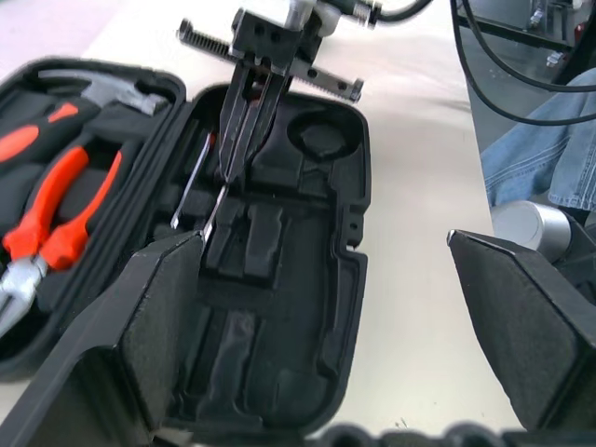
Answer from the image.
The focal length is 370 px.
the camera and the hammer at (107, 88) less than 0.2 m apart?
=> No.
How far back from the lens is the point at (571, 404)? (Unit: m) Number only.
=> 0.062
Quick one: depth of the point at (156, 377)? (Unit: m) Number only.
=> 0.070
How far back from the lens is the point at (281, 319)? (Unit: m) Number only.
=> 0.211
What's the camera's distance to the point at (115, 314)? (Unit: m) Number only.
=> 0.062
